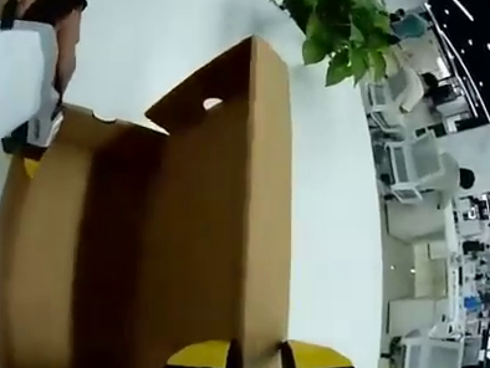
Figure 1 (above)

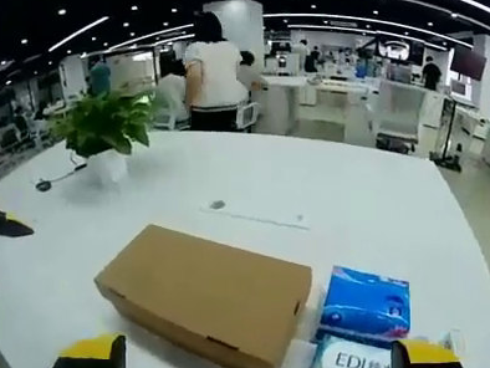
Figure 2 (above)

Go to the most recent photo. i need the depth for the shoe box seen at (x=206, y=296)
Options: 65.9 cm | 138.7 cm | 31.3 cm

31.3 cm

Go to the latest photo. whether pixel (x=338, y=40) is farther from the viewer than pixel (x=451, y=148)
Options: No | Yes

Yes

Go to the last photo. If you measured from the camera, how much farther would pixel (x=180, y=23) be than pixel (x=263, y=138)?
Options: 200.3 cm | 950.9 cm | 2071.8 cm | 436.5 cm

436.5 cm

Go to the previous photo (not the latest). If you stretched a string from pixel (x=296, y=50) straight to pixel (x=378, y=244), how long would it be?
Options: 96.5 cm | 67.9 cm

67.9 cm

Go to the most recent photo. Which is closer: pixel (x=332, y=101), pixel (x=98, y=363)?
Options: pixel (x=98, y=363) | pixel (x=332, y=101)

pixel (x=98, y=363)

